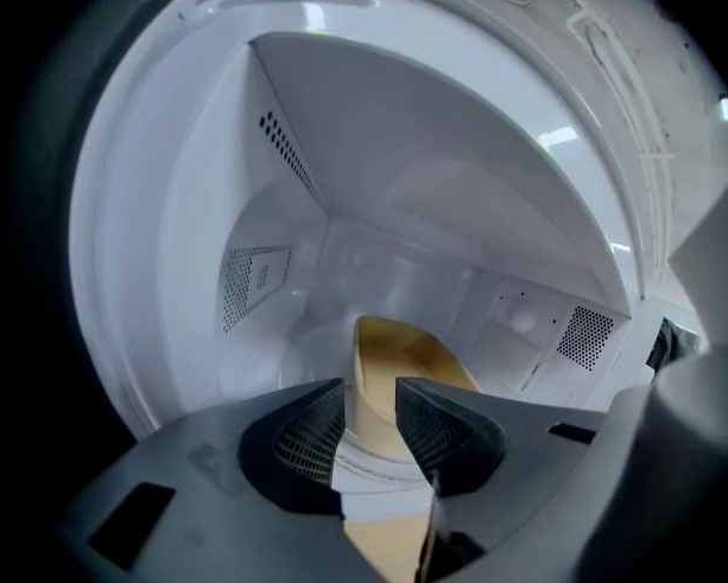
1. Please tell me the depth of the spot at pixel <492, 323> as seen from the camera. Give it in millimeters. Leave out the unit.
234
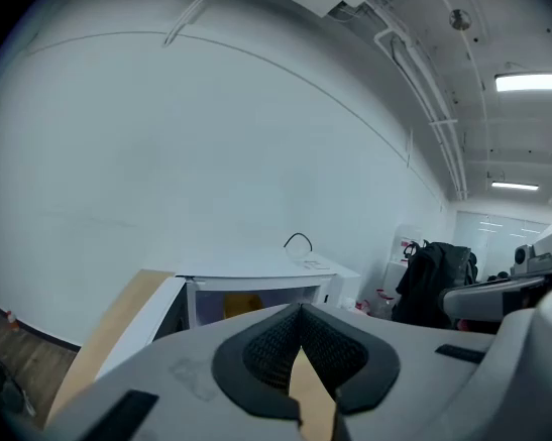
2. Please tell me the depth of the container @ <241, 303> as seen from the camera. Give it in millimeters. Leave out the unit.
436
